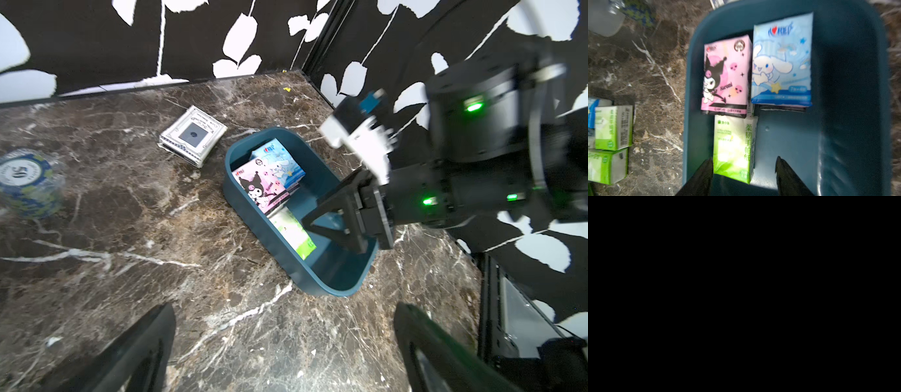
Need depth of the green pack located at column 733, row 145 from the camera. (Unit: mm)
About 135 millimeters
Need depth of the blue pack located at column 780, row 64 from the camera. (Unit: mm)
About 99 millimeters
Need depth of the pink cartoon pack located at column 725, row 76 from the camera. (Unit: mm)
About 110 millimeters
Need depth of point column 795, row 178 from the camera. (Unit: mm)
About 69 millimeters
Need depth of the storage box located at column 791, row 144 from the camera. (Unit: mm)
About 149 millimeters
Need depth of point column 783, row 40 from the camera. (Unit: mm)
About 99 millimeters
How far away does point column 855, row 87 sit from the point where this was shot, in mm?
About 102 millimeters
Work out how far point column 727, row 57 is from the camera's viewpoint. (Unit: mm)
About 110 millimeters
